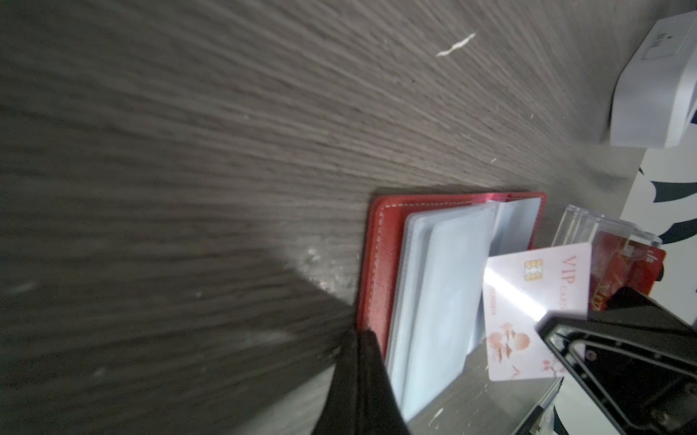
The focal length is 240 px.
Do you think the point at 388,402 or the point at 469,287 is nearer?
the point at 388,402

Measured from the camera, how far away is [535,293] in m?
0.129

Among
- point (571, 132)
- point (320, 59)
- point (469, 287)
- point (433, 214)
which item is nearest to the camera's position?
point (320, 59)

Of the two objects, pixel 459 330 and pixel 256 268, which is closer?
pixel 256 268

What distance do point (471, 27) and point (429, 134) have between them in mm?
39

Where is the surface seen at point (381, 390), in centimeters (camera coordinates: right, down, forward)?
(0.8, 4.5, 6.6)

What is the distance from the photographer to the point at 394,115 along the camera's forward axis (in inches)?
3.05

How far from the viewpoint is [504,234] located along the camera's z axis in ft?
0.463

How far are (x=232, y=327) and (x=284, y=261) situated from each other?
2.0cm

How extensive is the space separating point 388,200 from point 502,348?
0.122 meters

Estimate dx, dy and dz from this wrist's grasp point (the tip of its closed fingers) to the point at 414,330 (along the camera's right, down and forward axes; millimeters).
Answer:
(26, -6, 3)

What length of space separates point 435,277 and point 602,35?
217mm

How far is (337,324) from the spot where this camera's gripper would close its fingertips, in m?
0.016

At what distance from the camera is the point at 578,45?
0.496 feet

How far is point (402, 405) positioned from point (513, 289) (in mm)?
80

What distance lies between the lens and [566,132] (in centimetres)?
17.7

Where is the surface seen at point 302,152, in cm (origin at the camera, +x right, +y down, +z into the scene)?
(-1.3, -1.4, 6.3)

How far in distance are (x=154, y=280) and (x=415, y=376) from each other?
0.104m

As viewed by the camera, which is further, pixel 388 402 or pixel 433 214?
pixel 433 214

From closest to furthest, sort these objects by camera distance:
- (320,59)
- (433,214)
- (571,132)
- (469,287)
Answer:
(320,59) < (433,214) < (469,287) < (571,132)

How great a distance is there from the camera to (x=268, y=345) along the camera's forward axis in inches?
2.84

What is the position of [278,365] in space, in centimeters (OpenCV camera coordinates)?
(-2.3, 4.5, 7.6)

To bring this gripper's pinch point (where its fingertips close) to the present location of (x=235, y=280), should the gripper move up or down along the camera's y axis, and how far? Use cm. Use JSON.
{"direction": "up", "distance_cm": 3.5}

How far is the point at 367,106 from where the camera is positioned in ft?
0.232

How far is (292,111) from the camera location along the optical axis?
5.9 cm

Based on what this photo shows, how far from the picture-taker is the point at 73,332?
1.79 inches

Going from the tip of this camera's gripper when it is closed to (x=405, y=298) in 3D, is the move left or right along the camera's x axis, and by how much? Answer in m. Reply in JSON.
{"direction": "right", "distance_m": 0.020}
